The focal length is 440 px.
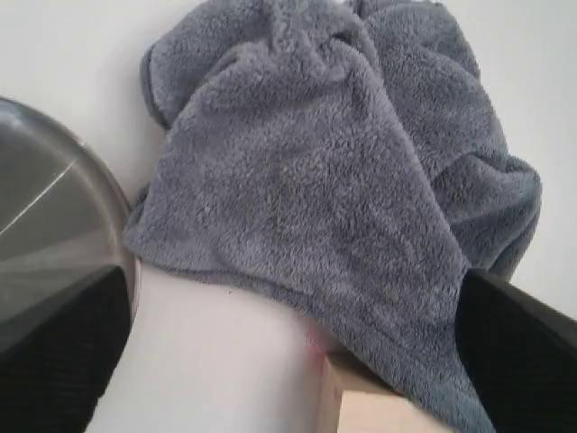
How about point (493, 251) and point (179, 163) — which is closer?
point (179, 163)

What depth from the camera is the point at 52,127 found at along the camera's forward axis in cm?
31.7

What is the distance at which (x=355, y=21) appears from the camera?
9.22 inches

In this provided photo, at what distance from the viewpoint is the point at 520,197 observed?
0.27 metres

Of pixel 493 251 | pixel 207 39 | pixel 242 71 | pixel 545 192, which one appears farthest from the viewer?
pixel 545 192

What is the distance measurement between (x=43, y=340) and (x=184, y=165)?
166mm

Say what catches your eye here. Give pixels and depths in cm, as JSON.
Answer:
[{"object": "cube", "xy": [379, 407], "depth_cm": 24.1}, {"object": "towel", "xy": [306, 153], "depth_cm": 23.6}]

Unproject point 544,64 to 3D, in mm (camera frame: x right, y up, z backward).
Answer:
(199, 105, -349)

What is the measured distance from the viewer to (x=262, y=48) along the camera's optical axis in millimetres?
219

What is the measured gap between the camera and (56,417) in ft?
0.29

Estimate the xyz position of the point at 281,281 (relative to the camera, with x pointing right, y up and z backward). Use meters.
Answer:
(-0.004, -0.052, -0.280)

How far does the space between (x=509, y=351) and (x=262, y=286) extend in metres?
0.21

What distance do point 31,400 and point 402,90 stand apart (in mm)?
237

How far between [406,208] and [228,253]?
109mm

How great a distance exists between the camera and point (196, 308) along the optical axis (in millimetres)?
322

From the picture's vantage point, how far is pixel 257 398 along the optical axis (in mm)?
319

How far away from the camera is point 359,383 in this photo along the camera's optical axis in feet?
0.84

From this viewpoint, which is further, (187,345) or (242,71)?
(187,345)
